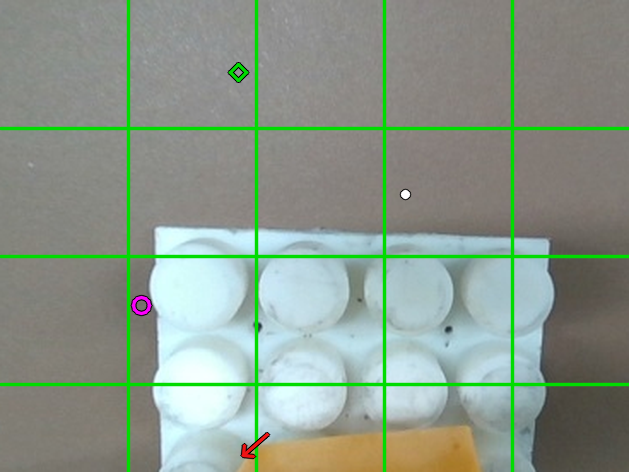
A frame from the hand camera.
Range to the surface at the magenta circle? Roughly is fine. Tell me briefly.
That's 23 cm.
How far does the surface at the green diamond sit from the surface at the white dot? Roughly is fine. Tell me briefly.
approx 7 cm
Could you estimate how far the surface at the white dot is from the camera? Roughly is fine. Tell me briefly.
That's 22 cm.
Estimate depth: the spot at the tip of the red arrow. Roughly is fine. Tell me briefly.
Maybe 21 cm.
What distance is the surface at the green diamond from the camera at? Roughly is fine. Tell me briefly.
I'd estimate 21 cm.
